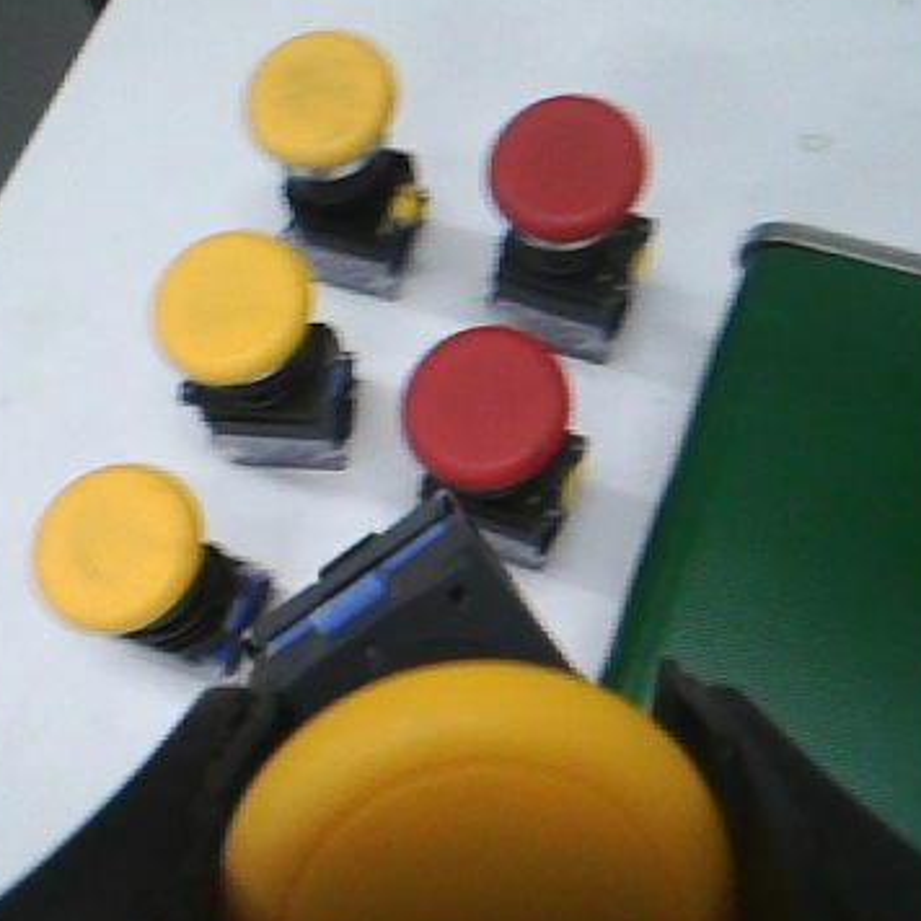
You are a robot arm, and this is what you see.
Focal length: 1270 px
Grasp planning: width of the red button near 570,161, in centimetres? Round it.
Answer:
4 cm
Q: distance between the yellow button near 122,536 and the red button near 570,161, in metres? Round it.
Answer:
0.13 m
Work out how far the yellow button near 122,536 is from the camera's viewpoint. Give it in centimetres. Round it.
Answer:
28 cm
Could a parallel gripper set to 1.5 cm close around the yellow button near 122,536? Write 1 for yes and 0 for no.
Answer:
0
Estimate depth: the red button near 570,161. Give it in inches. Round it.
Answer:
12 in
